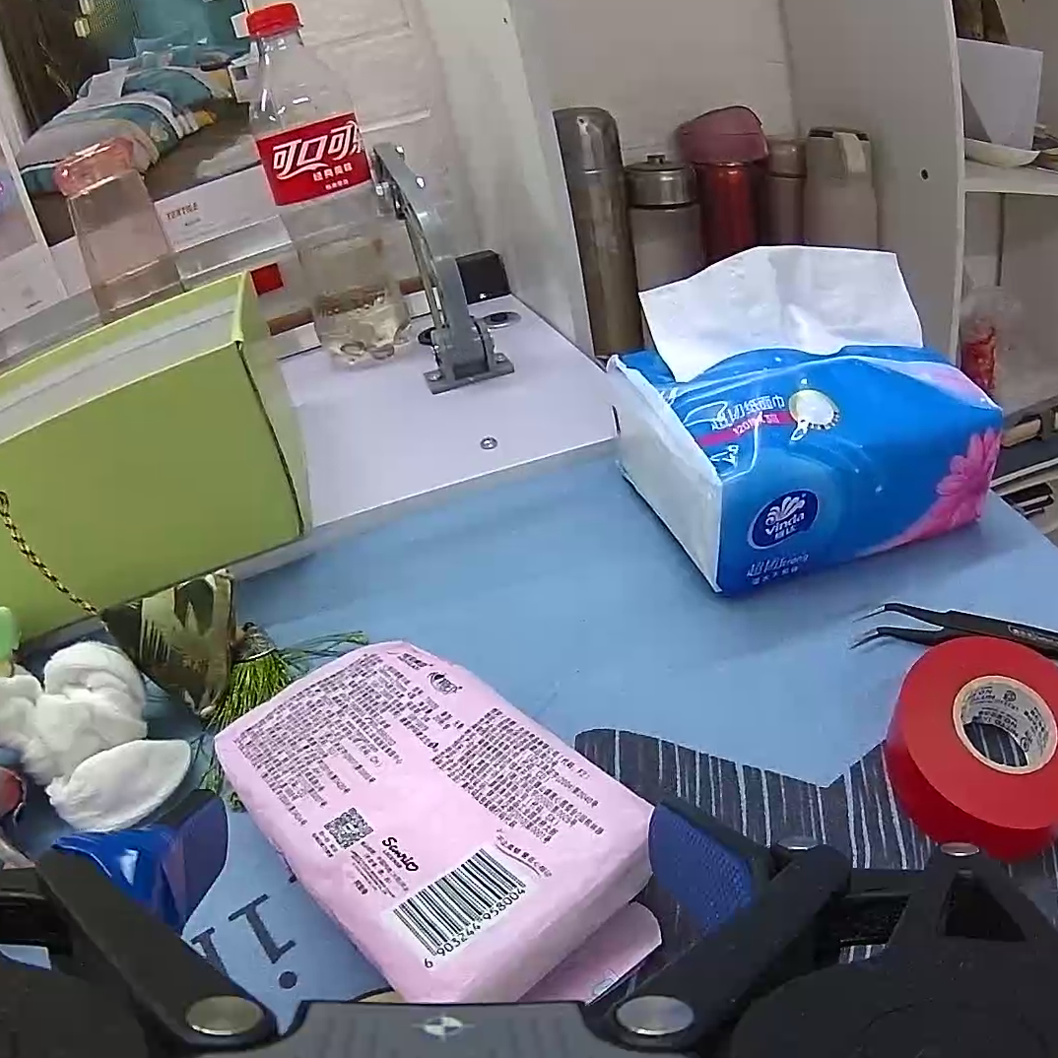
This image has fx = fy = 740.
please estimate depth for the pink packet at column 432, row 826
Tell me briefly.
Looking through the camera, the pink packet at column 432, row 826 is about 6.5 inches away.
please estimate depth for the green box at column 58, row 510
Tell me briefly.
Looking through the camera, the green box at column 58, row 510 is about 10.6 inches away.
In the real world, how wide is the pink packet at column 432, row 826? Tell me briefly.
In reality, the pink packet at column 432, row 826 is 2.7 inches wide.
